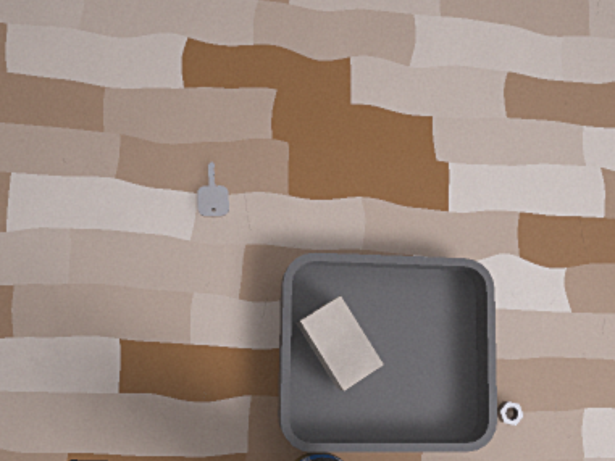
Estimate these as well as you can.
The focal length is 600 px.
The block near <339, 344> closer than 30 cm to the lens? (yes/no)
no

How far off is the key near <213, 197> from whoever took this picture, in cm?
54 cm

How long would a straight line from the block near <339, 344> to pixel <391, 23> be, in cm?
32 cm

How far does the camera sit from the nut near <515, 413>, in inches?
21 in

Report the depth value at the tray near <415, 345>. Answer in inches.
21 in

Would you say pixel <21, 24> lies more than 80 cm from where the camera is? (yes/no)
no

